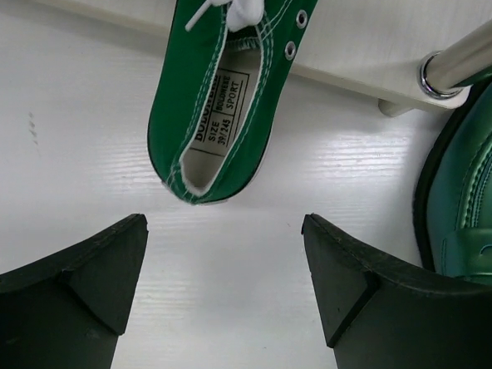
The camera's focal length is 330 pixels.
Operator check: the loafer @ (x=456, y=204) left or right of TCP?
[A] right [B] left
A
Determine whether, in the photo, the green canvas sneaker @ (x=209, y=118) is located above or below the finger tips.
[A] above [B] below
A
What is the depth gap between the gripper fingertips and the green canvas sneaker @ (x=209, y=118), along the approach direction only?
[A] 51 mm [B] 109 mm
A
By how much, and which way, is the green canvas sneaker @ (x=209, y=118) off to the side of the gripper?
left 8 mm
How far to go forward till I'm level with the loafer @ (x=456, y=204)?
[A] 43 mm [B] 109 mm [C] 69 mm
A
